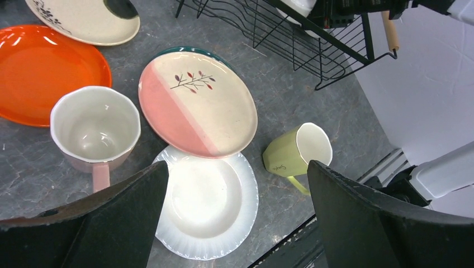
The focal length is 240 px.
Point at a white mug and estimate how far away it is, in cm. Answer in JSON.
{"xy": [96, 129], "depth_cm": 32.5}
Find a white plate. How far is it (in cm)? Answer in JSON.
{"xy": [99, 22], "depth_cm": 38.8}
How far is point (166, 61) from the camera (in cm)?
40.8
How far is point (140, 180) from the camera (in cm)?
10.7
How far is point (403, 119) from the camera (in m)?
0.743
